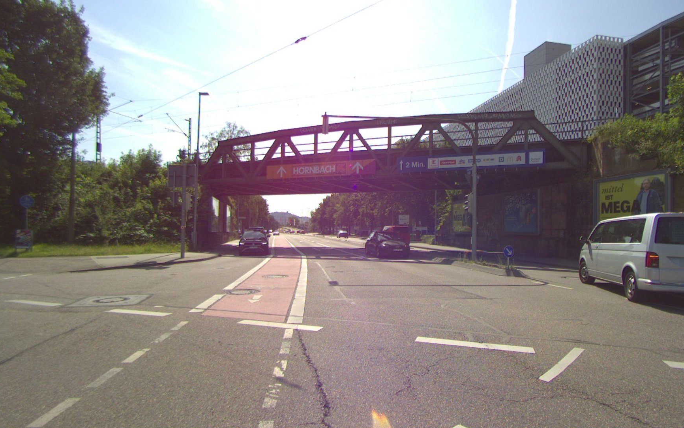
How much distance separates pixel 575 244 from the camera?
2095 cm

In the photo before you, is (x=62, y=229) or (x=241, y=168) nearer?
(x=62, y=229)

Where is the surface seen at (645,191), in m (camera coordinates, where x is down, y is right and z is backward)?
(-0.95, 13.52, -16.77)

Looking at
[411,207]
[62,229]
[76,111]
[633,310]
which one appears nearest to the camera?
[633,310]

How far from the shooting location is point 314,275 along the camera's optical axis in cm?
1244

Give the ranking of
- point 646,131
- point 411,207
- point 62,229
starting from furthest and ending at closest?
1. point 411,207
2. point 62,229
3. point 646,131

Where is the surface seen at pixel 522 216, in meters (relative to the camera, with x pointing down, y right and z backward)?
(0.15, 12.02, -25.31)

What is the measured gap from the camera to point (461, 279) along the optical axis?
11721 millimetres

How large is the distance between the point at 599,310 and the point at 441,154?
18.2 m

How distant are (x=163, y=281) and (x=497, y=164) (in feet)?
63.9

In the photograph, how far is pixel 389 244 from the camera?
20637 mm

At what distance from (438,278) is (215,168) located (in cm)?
2692

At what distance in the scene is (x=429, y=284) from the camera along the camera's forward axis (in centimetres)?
1068

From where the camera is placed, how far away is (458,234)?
114ft

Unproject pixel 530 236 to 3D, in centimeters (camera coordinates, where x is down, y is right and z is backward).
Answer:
(141, 1224, -2466)

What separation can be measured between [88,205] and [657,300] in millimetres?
30965

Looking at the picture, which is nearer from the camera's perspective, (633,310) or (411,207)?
(633,310)

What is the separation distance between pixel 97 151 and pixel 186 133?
11090 millimetres

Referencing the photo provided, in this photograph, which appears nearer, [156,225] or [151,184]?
[156,225]

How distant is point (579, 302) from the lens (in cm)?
808

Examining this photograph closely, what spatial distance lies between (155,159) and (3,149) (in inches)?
391

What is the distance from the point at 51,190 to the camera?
31.0m

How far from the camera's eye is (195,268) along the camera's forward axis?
1448 centimetres
